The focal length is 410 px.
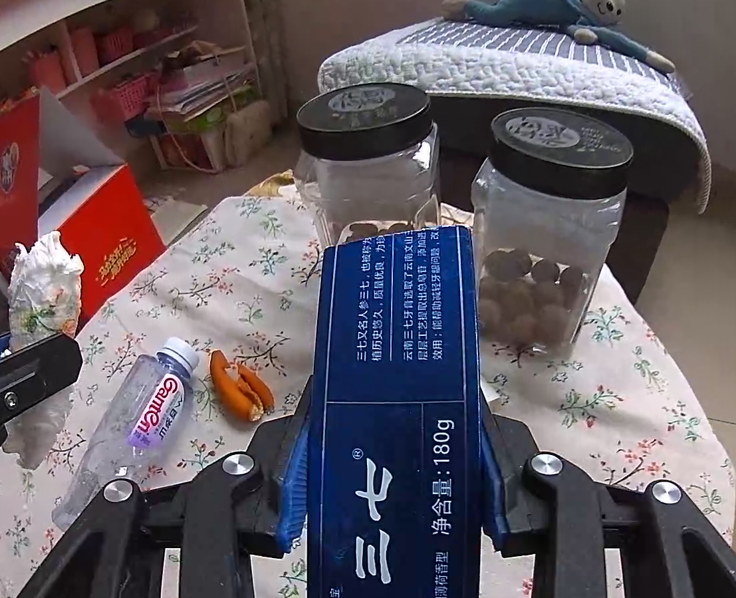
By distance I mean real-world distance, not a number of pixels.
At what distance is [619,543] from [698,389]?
25.45 inches

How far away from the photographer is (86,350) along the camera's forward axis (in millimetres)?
357

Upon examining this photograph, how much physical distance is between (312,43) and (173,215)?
0.686m

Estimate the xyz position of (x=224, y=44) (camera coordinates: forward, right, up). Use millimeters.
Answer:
(1095, -484, 819)

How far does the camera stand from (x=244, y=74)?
1.086 m

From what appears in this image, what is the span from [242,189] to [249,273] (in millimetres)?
777

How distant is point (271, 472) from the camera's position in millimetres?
80

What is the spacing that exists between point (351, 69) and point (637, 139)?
42.1 cm

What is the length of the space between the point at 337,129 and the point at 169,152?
124.8 cm

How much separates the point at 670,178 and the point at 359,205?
16.30 inches

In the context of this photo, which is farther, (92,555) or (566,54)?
(566,54)

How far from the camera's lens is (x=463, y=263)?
0.099 metres

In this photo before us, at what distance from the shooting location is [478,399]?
87 millimetres

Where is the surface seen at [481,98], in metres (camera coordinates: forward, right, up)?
(0.456, 0.139, 0.251)

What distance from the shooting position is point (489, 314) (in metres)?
0.298

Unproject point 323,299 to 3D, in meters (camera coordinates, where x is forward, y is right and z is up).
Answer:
(0.106, -0.011, 0.000)

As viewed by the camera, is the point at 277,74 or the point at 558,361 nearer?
the point at 558,361

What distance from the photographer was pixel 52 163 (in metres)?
0.673

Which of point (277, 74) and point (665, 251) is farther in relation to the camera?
point (277, 74)

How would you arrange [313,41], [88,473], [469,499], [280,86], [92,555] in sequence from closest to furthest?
1. [92,555]
2. [469,499]
3. [88,473]
4. [313,41]
5. [280,86]

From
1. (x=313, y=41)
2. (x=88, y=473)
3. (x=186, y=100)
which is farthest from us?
(x=313, y=41)

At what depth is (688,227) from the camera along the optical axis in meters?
0.746

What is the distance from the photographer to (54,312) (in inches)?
4.40
